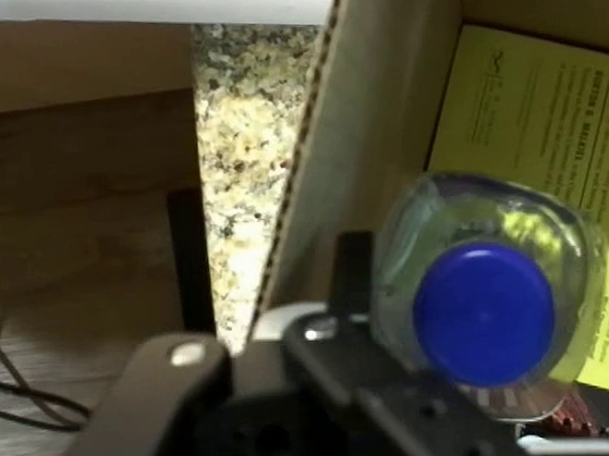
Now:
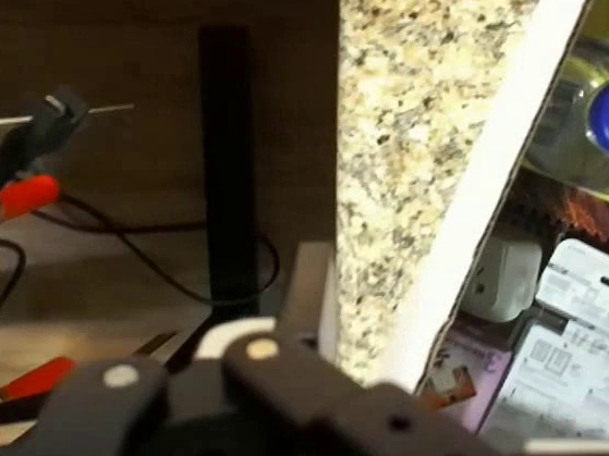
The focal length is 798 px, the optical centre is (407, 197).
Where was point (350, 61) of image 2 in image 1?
[216, 233]
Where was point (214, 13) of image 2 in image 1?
[183, 177]
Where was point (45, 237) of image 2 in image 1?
[28, 443]
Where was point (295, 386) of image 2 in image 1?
on the gripper
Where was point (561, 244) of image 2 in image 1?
hidden
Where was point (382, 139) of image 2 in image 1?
hidden
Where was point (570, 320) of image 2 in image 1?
out of view
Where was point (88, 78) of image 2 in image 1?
[60, 264]
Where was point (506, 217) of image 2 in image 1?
hidden
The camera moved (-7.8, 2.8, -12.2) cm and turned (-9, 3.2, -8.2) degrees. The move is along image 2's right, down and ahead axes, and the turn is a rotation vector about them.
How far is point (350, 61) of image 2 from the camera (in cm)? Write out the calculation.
In image 1: (216, 233)
Lens distortion: small
With the camera's turn undone = (216, 233) rotated by (9, -3.2, 8.2) degrees = (172, 76)
Disparity in x = 172 - 350 = -178 px
Pixels from centre = 172 - 407 = -235 px
Depth = (focal length × move right - pixels from centre × move ahead) / disparity = (798 × (-7.8) - (-235) × (-12.2)) / (-178) = (-6224.4 - 2867) / (-178) = -9091.4 / (-178) = 51.1 cm
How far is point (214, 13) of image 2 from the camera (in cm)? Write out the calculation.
In image 1: (183, 177)
Lens distortion: small
With the camera's turn undone = (183, 177) rotated by (9, -3.2, 8.2) degrees = (144, 12)
Disparity in x = 144 - 214 = -70 px
Pixels from centre = 144 - 407 = -263 px
Depth = (focal length × move right - pixels from centre × move ahead) / disparity = (798 × (-7.8) - (-263) × (-12.2)) / (-70) = (-6224.4 - 3208.6) / (-70) = -9433 / (-70) = 134.8 cm
